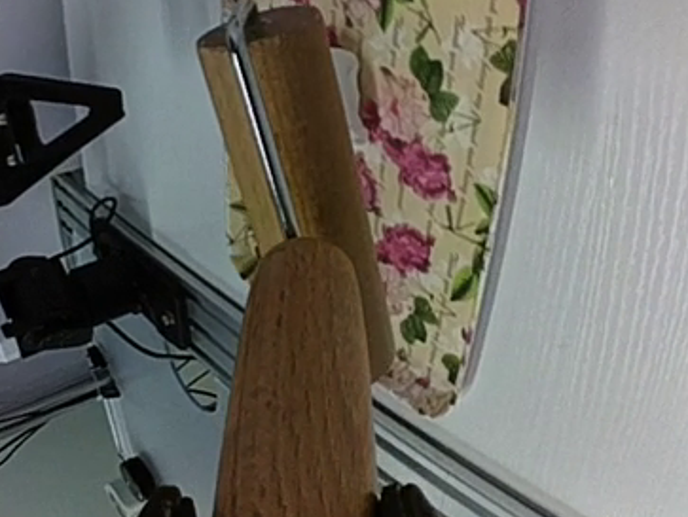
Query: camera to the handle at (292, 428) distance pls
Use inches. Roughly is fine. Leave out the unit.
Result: 4
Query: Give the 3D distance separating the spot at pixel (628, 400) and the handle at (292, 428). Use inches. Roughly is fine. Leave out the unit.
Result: 9
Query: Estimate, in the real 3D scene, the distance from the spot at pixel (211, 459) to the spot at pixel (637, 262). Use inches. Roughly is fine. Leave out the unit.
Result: 22
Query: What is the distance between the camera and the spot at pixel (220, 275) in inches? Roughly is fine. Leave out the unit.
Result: 21
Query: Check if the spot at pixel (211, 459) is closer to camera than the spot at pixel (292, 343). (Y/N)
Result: N
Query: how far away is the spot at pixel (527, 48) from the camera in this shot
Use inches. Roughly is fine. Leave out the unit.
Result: 10
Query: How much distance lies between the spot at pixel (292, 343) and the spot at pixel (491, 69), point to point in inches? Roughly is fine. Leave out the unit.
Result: 8
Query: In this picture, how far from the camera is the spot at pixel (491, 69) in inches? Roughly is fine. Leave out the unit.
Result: 11
